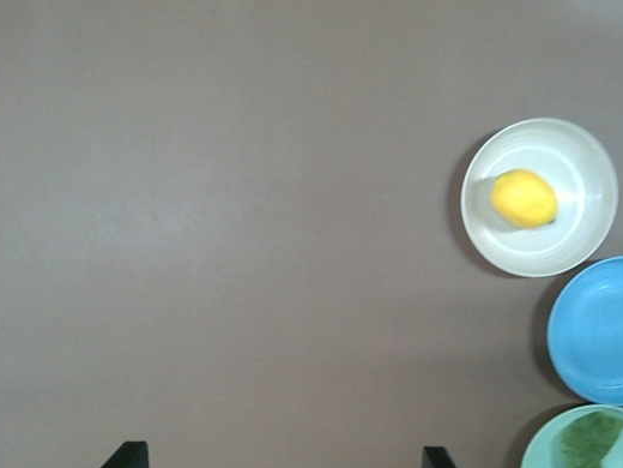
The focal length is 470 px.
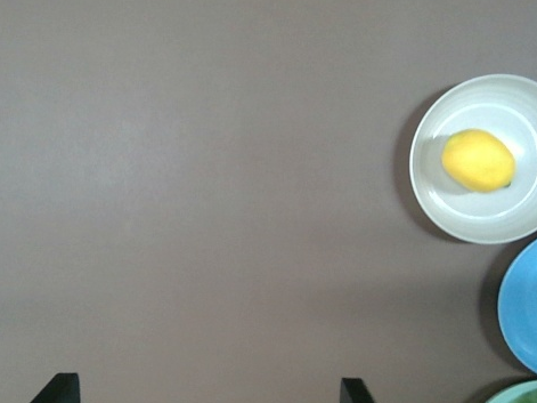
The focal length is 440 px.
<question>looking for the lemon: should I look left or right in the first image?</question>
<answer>right</answer>
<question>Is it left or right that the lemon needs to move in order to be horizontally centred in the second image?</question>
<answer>left</answer>
